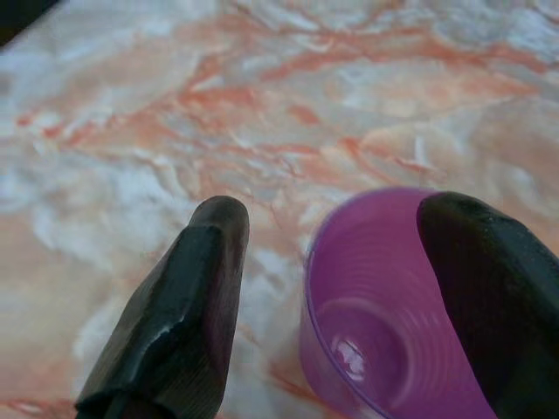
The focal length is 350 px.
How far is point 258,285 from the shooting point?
18.5cm

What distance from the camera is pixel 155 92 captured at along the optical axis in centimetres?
27.1

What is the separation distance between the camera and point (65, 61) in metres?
0.282

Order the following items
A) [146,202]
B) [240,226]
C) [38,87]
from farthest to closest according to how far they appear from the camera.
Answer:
[38,87] > [146,202] > [240,226]

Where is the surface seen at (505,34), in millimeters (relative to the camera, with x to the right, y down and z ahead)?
(265, -197, 396)

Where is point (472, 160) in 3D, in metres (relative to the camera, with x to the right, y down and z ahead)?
(0.150, -0.034, 0.262)

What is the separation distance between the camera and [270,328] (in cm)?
17.2

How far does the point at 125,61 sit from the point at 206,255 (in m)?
0.283

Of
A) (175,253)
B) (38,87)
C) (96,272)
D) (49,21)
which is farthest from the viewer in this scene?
(49,21)

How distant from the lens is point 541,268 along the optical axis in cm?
6.2

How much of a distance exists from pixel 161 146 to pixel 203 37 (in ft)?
0.474

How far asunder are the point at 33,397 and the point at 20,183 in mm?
124

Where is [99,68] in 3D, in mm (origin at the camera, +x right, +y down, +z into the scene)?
(-142, -111, 282)

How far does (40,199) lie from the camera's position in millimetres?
204

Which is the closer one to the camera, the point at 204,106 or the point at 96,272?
the point at 96,272

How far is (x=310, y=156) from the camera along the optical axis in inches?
9.72

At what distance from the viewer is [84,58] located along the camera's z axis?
287mm

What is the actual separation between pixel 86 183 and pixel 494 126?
31.6 centimetres

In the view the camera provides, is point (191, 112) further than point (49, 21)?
No

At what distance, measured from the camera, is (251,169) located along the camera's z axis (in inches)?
9.20

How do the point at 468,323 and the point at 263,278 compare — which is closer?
the point at 468,323

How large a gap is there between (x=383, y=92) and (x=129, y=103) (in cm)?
20.8

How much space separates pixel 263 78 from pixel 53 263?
0.207 metres
